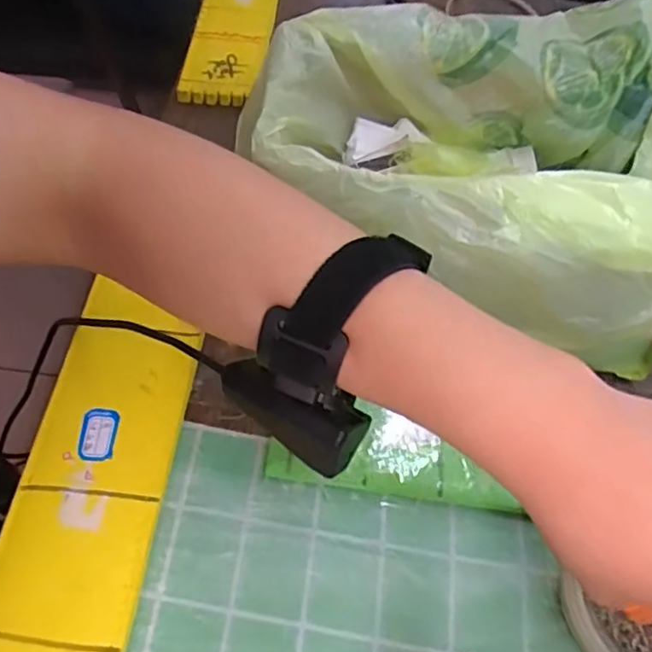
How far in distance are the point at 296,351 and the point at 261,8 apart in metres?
0.45

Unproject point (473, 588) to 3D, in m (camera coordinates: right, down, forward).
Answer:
(0.077, 0.140, 0.331)

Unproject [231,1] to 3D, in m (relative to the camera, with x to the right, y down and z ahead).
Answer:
(-0.092, -0.314, 0.569)

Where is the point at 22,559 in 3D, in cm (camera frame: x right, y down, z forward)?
(-16.1, 12.3, 30.6)

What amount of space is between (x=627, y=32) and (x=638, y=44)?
0.01 m

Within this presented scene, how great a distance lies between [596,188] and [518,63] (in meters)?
0.11

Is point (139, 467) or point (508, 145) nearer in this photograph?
point (139, 467)

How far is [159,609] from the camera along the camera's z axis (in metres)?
0.31

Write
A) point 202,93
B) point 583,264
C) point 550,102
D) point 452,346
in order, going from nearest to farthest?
1. point 452,346
2. point 583,264
3. point 550,102
4. point 202,93

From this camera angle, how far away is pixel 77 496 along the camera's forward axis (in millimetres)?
325

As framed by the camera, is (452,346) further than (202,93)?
No

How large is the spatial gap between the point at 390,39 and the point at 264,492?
0.939 ft

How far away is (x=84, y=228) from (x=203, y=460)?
16.7 cm

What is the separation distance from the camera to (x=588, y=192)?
334 millimetres

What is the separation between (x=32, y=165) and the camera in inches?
8.45

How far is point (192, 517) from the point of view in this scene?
335mm

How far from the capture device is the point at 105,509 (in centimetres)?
32.3

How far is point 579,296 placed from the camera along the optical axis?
336 mm

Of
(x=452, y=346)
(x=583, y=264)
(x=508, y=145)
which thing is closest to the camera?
(x=452, y=346)

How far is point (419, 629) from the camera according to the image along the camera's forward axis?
31.9cm

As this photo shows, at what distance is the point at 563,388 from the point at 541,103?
23.9 centimetres

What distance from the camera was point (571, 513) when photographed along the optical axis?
0.23 m

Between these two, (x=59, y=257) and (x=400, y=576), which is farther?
(x=400, y=576)
